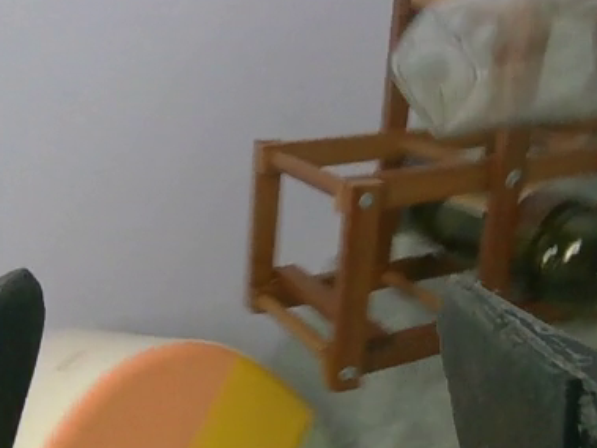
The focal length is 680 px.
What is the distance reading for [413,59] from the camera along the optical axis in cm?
32.4

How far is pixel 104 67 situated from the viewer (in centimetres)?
58.6

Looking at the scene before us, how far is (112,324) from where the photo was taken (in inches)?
23.98

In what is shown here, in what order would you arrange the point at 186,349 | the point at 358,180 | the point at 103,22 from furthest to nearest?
the point at 103,22 → the point at 186,349 → the point at 358,180

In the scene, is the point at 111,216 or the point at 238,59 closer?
the point at 111,216

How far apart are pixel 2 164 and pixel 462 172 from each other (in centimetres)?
36.4

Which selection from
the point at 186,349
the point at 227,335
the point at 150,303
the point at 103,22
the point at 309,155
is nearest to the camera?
the point at 186,349

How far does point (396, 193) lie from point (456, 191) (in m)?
0.044

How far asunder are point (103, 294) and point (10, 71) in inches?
8.09

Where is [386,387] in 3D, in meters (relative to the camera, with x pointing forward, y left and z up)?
(0.581, -0.074, -0.137)

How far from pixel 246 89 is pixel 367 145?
0.728 ft

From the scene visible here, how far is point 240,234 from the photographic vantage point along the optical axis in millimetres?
684

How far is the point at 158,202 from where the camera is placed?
2.057ft

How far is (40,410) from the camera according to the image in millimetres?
390

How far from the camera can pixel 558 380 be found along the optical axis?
92 millimetres

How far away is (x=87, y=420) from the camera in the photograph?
0.371m

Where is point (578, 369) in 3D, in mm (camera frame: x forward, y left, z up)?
(95, -38, -20)

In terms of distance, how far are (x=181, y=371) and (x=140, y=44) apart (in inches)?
12.74

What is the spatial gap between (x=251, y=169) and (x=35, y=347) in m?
0.545

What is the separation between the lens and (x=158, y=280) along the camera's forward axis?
63.3cm

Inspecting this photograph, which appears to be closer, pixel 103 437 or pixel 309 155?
pixel 103 437

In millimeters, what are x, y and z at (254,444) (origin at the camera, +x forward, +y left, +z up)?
(443, 29, -142)

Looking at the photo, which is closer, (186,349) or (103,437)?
(103,437)
